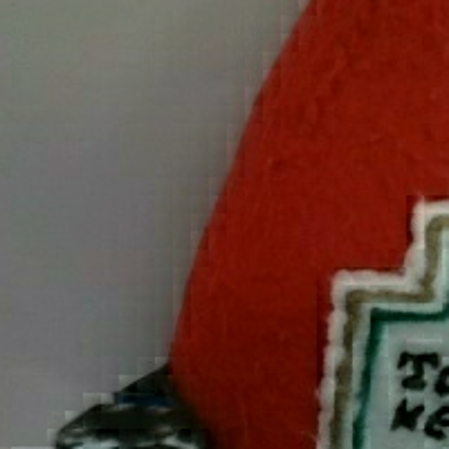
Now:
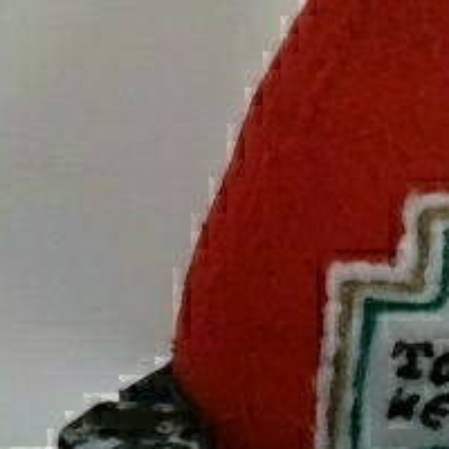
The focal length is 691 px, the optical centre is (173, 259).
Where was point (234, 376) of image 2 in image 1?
moved
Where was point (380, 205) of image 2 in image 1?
moved
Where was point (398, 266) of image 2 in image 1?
moved
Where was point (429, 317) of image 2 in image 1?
moved
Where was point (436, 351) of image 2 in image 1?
moved
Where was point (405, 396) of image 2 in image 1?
moved
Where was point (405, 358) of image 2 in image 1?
moved
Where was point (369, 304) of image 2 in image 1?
moved
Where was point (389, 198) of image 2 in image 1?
moved
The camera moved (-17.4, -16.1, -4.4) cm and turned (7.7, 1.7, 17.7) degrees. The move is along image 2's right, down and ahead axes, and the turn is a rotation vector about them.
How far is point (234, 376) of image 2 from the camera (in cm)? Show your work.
Same point in image 1: it moved, so can't triangulate
Depth: about 11.6 cm
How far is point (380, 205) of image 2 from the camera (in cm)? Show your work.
Same point in image 1: it moved, so can't triangulate
Depth: about 10.2 cm
